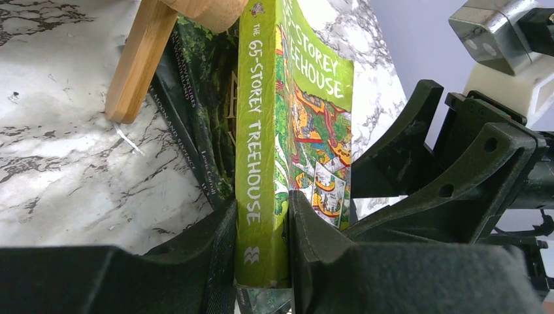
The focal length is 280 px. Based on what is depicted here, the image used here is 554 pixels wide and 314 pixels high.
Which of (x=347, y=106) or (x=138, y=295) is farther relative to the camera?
(x=347, y=106)

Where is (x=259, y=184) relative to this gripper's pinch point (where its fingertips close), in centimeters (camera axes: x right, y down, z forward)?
(-0.1, -0.8, -3.0)

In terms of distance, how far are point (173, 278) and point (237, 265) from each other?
7.0cm

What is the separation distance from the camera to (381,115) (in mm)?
476

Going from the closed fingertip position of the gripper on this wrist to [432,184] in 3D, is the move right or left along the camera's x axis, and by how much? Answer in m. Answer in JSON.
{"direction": "right", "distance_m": 0.099}

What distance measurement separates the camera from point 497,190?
15.1 cm

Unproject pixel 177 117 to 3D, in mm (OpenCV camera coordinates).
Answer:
(-65, -28, 180)

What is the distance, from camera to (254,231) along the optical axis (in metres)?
0.114

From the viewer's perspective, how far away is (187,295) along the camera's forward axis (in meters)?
0.056

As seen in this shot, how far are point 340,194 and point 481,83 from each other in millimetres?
123

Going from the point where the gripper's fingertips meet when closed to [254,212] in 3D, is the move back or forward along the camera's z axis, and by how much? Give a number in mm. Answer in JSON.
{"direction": "back", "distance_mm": 33}

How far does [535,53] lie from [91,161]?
252 millimetres

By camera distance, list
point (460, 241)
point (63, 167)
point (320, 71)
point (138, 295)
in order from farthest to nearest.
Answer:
1. point (320, 71)
2. point (460, 241)
3. point (63, 167)
4. point (138, 295)

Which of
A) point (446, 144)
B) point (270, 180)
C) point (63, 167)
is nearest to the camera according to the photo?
point (270, 180)

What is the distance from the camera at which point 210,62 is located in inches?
7.45

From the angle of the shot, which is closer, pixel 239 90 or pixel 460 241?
pixel 239 90

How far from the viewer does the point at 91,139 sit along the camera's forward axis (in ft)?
0.512

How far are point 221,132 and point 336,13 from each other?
0.349 m

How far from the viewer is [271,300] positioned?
0.598 ft

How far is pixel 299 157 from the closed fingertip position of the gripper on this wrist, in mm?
47

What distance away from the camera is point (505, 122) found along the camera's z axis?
155 mm

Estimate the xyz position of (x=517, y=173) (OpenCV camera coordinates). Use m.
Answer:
(0.123, 0.006, 0.145)

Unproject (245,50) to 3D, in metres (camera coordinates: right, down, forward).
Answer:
(-0.017, -0.055, 0.141)

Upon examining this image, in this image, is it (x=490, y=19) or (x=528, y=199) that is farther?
(x=528, y=199)

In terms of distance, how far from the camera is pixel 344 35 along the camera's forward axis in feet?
1.433

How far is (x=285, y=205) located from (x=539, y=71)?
0.160 m
